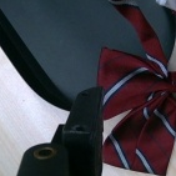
Seen from the camera, the surface at <21, 74> lies at a depth of 27.2 cm.
From the viewpoint of this photo, the surface at <99, 3> is 26.9 cm away.
Relative to the camera, the surface at <74, 65> sits at a depth of 27.3 cm.
